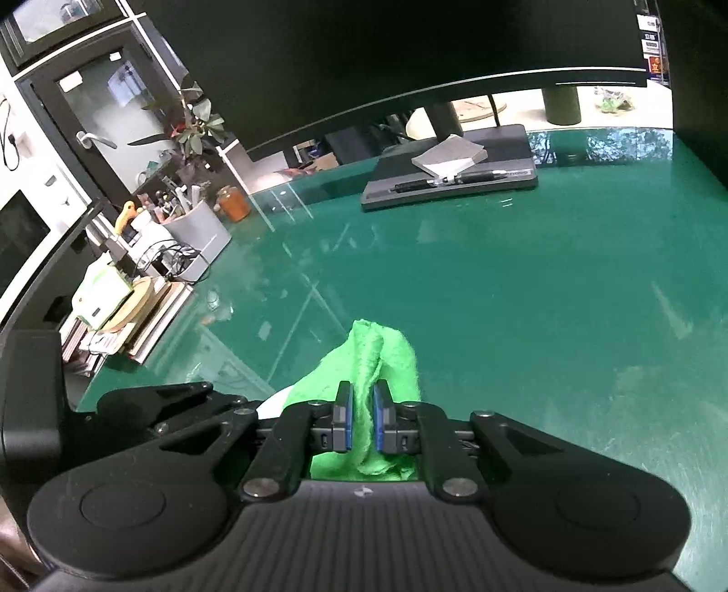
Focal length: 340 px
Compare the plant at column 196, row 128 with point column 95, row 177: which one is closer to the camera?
The plant at column 196, row 128
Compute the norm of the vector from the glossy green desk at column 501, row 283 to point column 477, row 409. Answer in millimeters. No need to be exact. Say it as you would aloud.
One hundred eleven millimetres
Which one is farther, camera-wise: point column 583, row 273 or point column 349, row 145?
Point column 349, row 145
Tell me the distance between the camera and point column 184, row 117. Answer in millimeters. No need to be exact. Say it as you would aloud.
Five hundred fifty-one millimetres
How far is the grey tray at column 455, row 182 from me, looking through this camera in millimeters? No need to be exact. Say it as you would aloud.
Three hundred sixty millimetres
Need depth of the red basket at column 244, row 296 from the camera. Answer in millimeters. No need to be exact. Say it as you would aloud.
Not in view
